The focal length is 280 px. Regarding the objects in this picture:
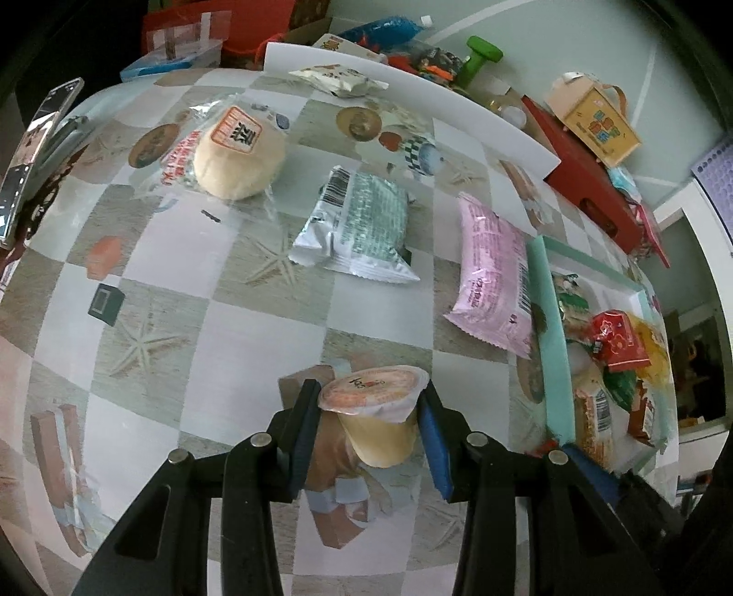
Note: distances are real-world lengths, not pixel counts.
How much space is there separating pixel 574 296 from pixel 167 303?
0.286 m

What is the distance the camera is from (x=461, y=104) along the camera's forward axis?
0.248 meters

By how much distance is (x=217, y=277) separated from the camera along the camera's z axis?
5.22 inches

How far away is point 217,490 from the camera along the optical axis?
6.3cm

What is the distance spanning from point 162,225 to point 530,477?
20.9 centimetres

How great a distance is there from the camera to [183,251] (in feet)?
0.428

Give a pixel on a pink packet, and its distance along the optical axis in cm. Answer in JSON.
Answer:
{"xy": [495, 274], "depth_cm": 15.0}

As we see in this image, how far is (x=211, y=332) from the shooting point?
4.85 inches

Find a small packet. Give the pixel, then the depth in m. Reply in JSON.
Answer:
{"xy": [339, 80], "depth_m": 0.188}

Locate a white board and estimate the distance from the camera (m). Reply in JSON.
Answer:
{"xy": [412, 87], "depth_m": 0.238}

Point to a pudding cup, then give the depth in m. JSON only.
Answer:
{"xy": [377, 412], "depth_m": 0.100}

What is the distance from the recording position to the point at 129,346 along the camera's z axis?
0.106 m

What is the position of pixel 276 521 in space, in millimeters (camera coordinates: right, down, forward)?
(-42, 97, 102)

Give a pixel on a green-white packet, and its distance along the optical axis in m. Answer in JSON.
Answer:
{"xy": [361, 229], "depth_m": 0.137}

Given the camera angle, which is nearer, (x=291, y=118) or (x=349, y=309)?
(x=349, y=309)

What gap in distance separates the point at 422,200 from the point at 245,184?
12.9 centimetres

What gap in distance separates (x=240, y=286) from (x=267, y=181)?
63mm

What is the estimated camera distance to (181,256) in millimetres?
129

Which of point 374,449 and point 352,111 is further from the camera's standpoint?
point 352,111

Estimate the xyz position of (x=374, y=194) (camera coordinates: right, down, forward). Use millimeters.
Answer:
(5, -69, 151)

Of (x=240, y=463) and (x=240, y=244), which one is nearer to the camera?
(x=240, y=463)

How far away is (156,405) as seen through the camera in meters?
0.103

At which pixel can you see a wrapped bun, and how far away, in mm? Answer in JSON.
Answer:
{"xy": [238, 155], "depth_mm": 119}
